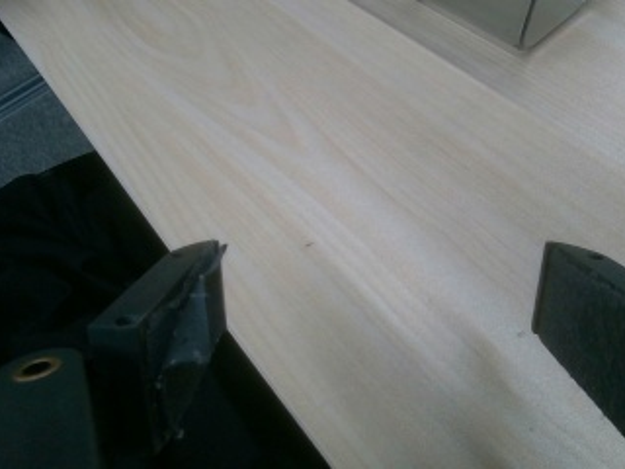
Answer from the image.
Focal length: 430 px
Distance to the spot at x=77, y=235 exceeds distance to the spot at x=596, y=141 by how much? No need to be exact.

~5 in

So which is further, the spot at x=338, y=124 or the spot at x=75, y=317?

the spot at x=75, y=317

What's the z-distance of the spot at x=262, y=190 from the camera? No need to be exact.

~6 in

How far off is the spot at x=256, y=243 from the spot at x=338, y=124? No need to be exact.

~2 in

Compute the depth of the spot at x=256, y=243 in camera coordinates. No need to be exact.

~6 in

